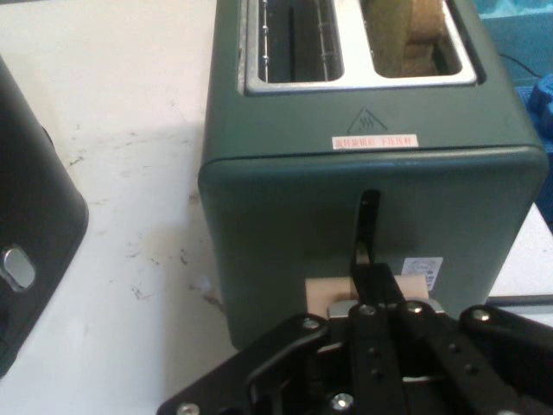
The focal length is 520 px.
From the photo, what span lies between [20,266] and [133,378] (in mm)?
90

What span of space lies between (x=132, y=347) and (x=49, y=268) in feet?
0.240

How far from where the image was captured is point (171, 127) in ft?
1.434

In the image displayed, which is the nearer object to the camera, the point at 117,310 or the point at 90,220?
the point at 117,310

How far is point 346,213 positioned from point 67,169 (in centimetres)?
28.5

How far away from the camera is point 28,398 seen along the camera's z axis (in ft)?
0.964

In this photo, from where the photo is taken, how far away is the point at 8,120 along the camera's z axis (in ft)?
0.924

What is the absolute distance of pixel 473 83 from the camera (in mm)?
209

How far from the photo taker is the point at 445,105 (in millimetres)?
199

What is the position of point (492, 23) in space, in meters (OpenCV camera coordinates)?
(0.400, -0.340, 0.979)

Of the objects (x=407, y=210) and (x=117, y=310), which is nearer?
(x=407, y=210)

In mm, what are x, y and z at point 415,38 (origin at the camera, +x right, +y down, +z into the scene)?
(58, -71, 223)

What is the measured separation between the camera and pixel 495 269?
0.228 m

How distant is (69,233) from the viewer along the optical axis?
13.60 inches

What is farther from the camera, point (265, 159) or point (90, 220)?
point (90, 220)

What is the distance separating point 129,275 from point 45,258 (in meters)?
0.051

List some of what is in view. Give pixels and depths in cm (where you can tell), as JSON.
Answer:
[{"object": "small white sticker", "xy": [375, 141], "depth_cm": 18.8}, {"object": "dark green two-slot metal toaster", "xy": [363, 164], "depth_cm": 18.4}, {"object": "triangular hot-surface warning sign", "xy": [371, 118], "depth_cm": 19.5}, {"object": "white label", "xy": [428, 273]}]

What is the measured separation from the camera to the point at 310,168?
184 mm
